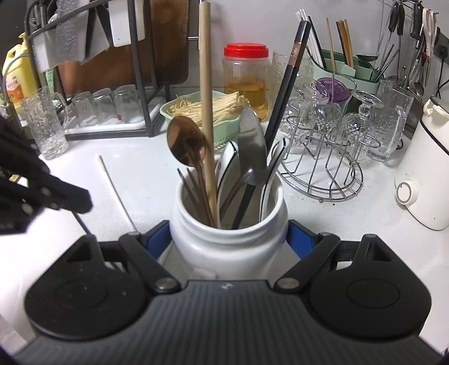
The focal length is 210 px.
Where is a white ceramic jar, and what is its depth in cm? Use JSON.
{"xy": [240, 254], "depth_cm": 10.3}
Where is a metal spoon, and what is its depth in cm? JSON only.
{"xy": [187, 143], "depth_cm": 10.8}
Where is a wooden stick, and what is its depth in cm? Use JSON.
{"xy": [331, 47], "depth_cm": 34.2}
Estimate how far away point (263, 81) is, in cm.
39.4
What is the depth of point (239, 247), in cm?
10.3
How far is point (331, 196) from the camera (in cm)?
28.7
